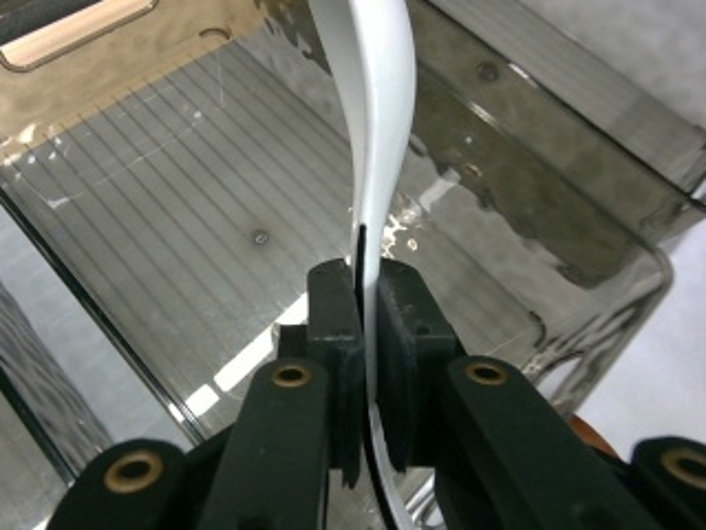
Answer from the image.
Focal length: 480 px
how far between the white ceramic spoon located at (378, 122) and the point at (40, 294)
Roughly 18.8 cm

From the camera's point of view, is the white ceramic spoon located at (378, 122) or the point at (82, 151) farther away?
The point at (82, 151)

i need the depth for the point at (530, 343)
Roughly 23.3 cm

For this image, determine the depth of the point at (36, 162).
Roughly 22.6 cm

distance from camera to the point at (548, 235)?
Roughly 20.1 cm

